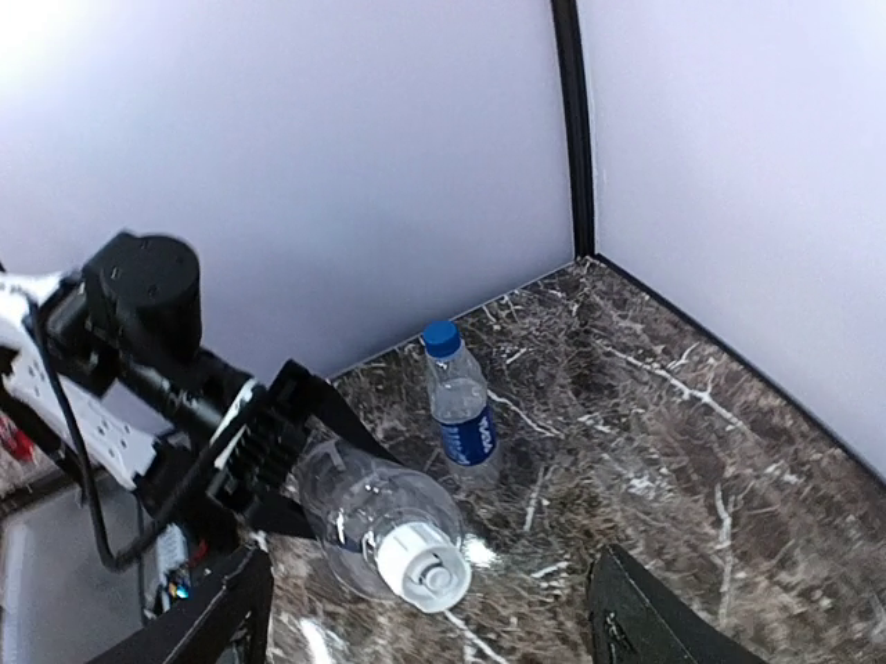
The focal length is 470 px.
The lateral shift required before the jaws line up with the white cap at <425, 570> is 0.2 centimetres to the left.
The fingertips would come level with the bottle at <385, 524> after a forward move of 7.5 centimetres.
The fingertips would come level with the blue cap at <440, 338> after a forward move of 29.1 centimetres.
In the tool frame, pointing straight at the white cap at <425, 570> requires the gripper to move down.
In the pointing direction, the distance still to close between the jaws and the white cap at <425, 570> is 4.8 centimetres.
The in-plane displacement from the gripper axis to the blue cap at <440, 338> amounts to 0.8 centimetres to the right and 8.6 centimetres down.
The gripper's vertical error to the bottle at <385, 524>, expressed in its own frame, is 6.9 centimetres down.
